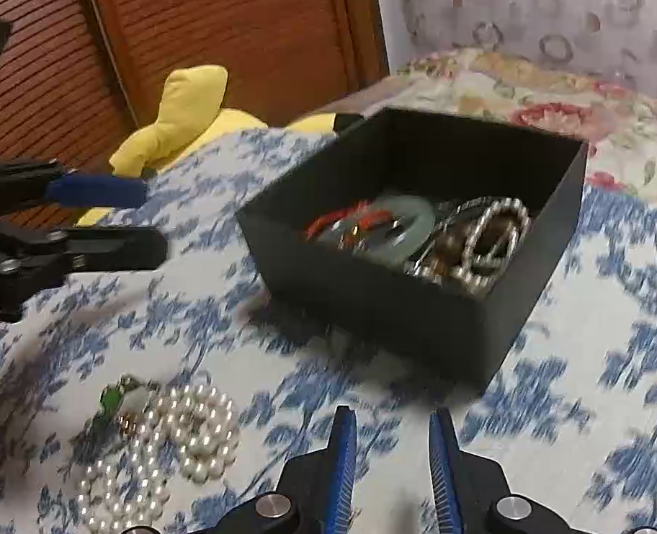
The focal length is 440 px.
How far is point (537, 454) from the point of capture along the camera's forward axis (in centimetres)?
14.0

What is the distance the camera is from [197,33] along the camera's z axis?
89.1 centimetres

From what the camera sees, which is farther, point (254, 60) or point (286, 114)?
point (286, 114)

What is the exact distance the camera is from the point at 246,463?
0.17 metres

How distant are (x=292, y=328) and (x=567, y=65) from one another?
79.68 inches

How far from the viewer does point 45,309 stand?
31.4 centimetres

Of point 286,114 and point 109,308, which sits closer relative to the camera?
point 109,308

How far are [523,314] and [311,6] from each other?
3.998 feet

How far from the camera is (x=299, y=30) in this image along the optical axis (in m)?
1.11

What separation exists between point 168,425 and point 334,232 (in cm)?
13.6

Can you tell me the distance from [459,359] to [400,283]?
3.8cm

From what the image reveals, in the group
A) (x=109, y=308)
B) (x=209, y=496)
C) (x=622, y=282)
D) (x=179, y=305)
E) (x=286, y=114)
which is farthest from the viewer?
(x=286, y=114)

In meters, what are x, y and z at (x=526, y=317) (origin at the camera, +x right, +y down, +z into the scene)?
(0.086, 0.021, 0.181)

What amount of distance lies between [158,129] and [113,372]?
50.5 cm

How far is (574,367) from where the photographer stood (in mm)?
162

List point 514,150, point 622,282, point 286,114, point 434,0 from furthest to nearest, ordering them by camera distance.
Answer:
1. point 434,0
2. point 286,114
3. point 514,150
4. point 622,282

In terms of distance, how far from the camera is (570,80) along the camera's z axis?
1.11 m

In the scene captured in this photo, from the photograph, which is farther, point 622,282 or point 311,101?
point 311,101

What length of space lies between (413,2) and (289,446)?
2.31 meters

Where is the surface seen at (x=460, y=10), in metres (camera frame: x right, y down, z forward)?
(0.581, -1.256, 1.819)

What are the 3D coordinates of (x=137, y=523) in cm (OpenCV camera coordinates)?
(-8.6, 10.5, 15.5)

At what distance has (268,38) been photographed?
1048mm

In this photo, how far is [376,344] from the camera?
0.20m
